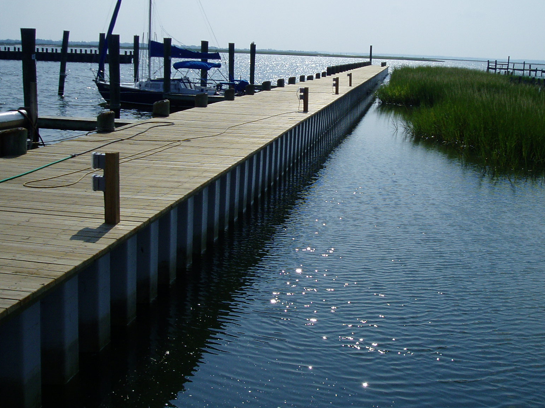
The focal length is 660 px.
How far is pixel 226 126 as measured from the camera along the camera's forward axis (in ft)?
49.2

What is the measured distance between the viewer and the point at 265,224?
11547 mm

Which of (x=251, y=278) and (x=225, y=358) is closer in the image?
(x=225, y=358)

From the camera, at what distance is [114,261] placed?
6777 millimetres

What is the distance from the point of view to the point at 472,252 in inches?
393

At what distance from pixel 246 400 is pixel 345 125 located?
22.0 metres

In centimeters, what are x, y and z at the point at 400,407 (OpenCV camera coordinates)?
(111, 177, 575)

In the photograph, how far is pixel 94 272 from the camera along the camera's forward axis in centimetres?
613

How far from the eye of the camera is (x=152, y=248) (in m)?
7.50

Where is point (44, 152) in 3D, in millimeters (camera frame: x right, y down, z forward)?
(-3556, -809, 10434)

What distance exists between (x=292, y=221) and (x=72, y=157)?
3.91 m

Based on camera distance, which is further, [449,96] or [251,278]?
[449,96]

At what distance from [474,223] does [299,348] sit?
598 cm

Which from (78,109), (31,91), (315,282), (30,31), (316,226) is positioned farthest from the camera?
(78,109)

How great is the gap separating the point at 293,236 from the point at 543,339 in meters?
4.57

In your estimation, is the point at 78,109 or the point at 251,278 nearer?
the point at 251,278

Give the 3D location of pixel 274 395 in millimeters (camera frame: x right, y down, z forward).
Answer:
(23, 1692, 5864)

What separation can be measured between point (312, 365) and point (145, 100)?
1016 inches

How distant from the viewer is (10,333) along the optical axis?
494 cm

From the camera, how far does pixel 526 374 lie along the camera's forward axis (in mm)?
6373

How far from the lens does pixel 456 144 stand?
20.6 meters

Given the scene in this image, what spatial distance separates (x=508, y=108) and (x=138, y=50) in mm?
31562

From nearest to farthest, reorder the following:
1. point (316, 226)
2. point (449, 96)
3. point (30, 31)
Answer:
point (316, 226) → point (30, 31) → point (449, 96)
